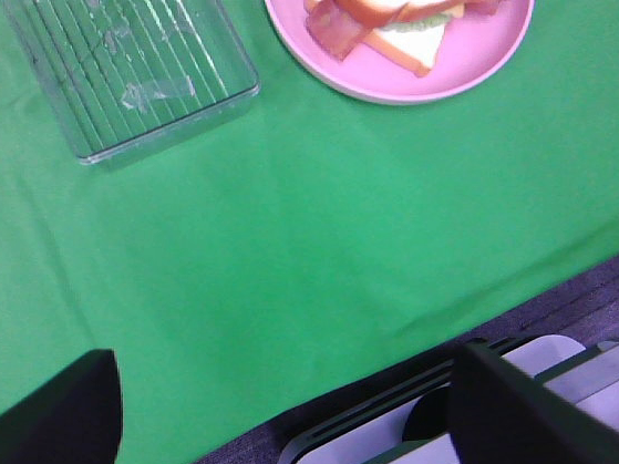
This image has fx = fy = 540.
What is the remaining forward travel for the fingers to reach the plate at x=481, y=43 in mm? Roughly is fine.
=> 352 millimetres
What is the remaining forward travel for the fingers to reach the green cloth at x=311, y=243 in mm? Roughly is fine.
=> 276 millimetres
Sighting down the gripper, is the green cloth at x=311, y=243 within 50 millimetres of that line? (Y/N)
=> N
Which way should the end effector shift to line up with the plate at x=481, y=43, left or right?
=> right
